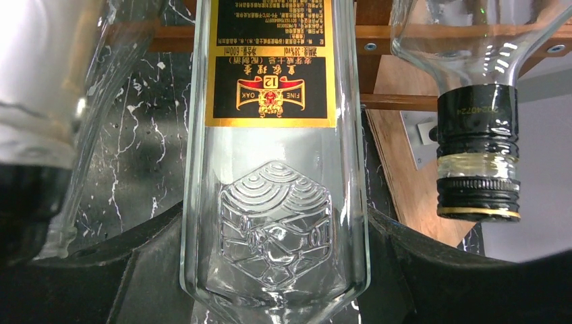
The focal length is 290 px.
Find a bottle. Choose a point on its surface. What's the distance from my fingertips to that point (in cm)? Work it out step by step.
Where the fingertips would meet: at (276, 199), depth ≈ 14.9 cm
Bottle: at (274, 258), depth ≈ 9.7 cm
Ahead = object depth - fingertip depth = 9.7 - 14.9 = -5.2 cm
Right of the fingertips ≈ 0.0 cm
Down from the fingertips ≈ 1.3 cm
Straight-line distance = √(ahead² + right² + down²) = √((-5.2)² + 0.0² + 1.3²) = 5.4 cm
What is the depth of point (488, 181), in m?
0.110
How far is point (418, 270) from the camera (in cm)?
7.1
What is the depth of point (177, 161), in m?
0.267
